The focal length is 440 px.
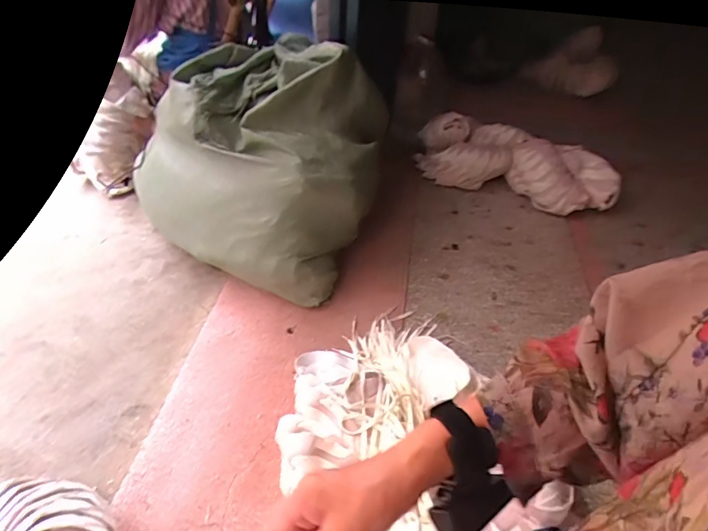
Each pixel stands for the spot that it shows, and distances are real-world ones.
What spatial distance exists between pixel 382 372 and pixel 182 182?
699mm

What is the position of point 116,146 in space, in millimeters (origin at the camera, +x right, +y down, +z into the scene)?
(-795, -397, 1470)

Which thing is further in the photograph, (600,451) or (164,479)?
(164,479)

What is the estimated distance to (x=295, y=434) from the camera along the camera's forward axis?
0.783m

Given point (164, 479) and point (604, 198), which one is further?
point (604, 198)

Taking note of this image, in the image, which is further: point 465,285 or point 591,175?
point 591,175

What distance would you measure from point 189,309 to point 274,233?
35.3 centimetres

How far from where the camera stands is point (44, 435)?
0.932 meters

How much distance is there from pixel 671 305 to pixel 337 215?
0.912m

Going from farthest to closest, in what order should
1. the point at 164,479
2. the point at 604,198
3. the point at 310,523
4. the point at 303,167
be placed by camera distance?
1. the point at 604,198
2. the point at 303,167
3. the point at 164,479
4. the point at 310,523

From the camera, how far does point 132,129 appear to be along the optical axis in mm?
1552

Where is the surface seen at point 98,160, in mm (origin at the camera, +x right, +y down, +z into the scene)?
(-860, -353, 1480)

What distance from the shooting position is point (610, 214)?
5.484 ft

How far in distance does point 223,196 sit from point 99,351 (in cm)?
49.6

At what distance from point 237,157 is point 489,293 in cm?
80.4

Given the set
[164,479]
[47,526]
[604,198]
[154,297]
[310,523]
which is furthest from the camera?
[604,198]

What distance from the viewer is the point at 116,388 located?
1029 millimetres

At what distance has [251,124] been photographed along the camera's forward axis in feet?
3.470

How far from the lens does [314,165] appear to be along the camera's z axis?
3.474ft

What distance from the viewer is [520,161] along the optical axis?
5.583ft

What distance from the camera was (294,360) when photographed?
1.056 m

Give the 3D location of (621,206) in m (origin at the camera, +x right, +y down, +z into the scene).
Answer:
(1.018, -0.225, 1.674)

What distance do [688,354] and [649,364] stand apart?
0.93 inches
